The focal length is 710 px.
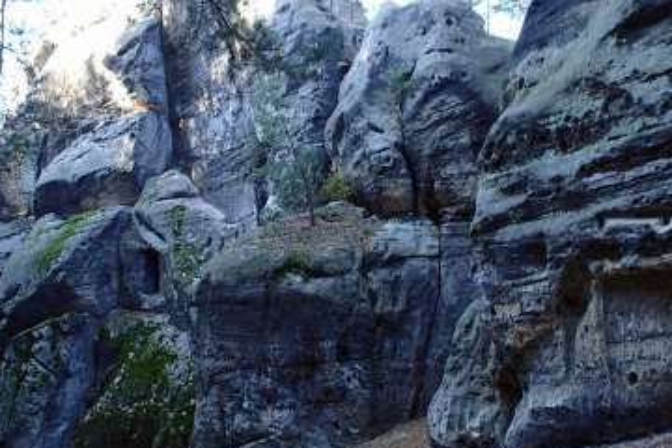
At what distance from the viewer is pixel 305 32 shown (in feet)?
84.0

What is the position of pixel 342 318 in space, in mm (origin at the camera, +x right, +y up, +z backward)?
(120, -2082, -15752)

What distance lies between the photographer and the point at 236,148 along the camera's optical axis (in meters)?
26.2

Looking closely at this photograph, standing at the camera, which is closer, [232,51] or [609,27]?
[232,51]

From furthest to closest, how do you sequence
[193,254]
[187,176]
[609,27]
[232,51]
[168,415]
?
1. [187,176]
2. [193,254]
3. [168,415]
4. [609,27]
5. [232,51]

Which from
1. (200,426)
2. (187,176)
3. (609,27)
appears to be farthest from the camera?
(187,176)

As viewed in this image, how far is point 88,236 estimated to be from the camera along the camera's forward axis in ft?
72.0

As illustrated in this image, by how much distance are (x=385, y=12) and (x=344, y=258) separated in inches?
335

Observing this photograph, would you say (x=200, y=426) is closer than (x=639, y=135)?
No

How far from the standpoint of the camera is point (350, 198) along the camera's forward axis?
19.7 m

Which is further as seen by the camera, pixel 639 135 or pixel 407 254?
pixel 407 254

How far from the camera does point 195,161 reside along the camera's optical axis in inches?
1087

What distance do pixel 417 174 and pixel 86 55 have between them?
18.5m

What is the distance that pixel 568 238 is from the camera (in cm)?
1062

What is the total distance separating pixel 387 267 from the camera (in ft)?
53.9

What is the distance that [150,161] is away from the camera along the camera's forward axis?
2674 centimetres

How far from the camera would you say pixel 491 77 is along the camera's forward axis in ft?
59.9

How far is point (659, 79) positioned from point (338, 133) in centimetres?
1147

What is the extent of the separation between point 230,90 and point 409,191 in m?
11.5

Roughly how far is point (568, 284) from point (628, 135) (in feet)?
7.23

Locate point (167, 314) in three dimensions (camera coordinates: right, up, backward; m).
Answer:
(-5.17, -2.77, -21.25)

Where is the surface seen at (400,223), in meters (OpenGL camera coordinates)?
(1.52, 0.01, -17.60)

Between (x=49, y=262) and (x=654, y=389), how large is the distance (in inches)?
697
